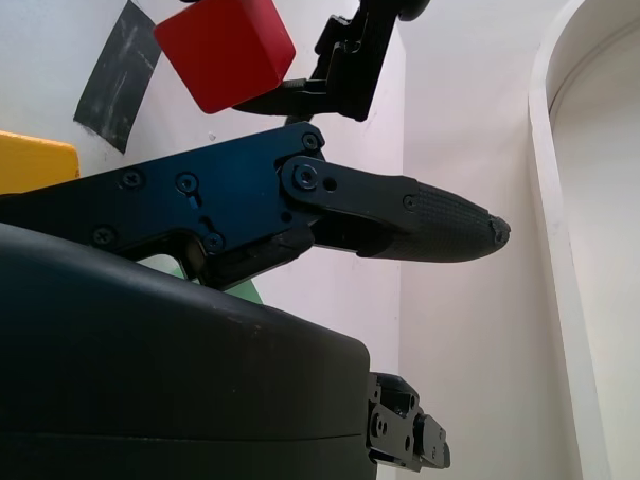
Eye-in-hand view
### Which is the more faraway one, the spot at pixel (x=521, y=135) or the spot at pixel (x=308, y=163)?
The spot at pixel (x=521, y=135).

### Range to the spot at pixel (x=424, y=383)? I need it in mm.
679 mm.

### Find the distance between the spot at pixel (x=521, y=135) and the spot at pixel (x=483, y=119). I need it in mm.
81 mm.

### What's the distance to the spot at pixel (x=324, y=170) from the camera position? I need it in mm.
94 mm.

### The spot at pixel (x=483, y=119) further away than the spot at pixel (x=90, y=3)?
Yes.

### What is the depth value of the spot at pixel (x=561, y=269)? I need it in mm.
615 mm.

